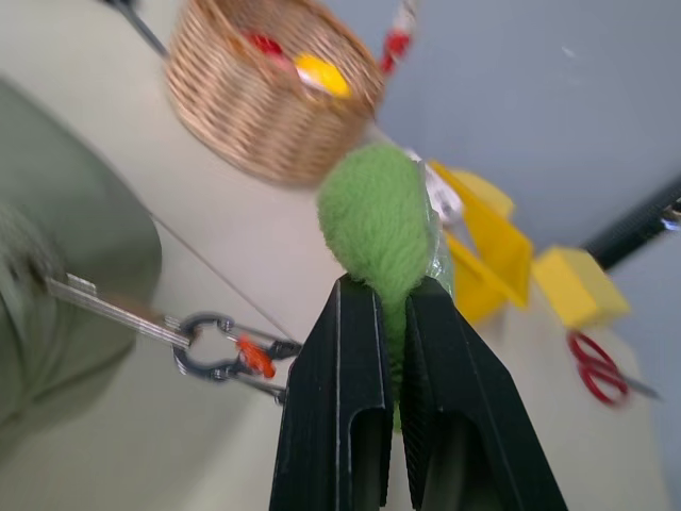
* **dist the point at (193, 25) to the fuzzy lime-green plush keychain at (379, 225):** 347 mm
* **the fuzzy lime-green plush keychain at (379, 225) camera distance:** 87 mm
* **the point at (360, 205) depth estimate:** 90 mm
